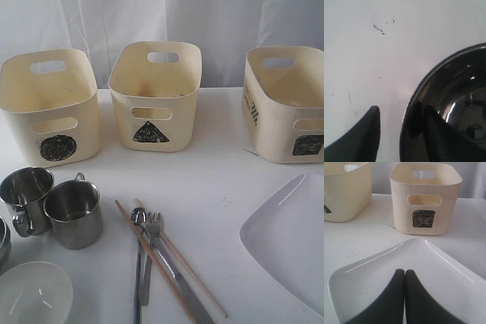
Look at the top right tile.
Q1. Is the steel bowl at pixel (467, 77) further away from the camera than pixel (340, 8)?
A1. Nope.

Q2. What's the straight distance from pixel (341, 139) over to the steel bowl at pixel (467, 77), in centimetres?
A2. Approximately 9.6cm.

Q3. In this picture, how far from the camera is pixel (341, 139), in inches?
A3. Approximately 3.0in.

